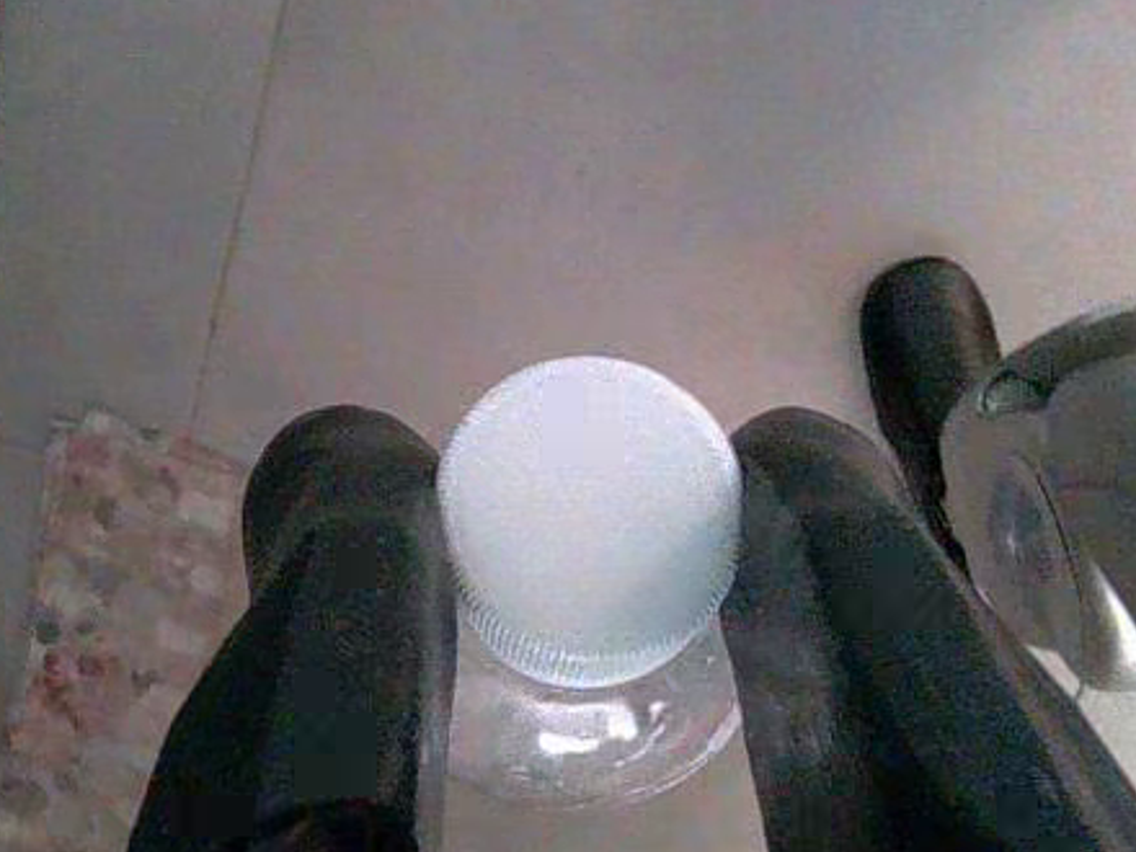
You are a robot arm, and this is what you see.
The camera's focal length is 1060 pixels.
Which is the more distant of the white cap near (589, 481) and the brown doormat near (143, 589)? The brown doormat.
